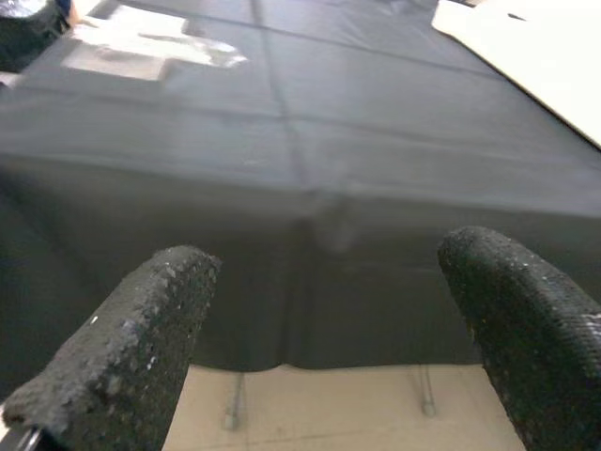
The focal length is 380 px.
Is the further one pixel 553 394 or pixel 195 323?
pixel 195 323

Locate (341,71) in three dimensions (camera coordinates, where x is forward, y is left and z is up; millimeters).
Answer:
(350, -33, 138)

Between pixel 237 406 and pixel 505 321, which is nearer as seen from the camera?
pixel 505 321

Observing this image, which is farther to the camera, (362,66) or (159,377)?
(362,66)

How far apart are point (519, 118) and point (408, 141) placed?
17.0 cm

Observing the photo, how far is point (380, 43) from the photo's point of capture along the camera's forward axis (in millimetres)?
457

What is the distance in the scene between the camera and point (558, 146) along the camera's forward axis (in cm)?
33.4

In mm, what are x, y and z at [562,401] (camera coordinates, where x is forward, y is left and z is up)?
(60, -41, -29)

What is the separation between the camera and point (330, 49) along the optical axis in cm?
39.4

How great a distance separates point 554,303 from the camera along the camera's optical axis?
0.212ft

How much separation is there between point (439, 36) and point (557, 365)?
621mm

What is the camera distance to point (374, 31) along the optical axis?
497 millimetres

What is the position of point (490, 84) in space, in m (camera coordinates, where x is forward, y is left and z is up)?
(0.438, -0.214, 0.159)

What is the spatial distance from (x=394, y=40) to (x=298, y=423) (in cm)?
72.0

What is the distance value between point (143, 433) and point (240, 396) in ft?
2.626

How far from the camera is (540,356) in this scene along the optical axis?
0.212ft

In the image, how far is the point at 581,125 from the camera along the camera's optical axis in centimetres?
36.3

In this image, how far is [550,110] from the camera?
40.2 cm

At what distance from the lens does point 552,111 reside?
39.8 centimetres

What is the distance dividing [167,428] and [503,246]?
7.9 centimetres

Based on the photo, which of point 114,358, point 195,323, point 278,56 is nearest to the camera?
point 114,358

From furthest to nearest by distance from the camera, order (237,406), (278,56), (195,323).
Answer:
(237,406)
(278,56)
(195,323)

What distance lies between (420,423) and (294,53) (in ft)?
2.693
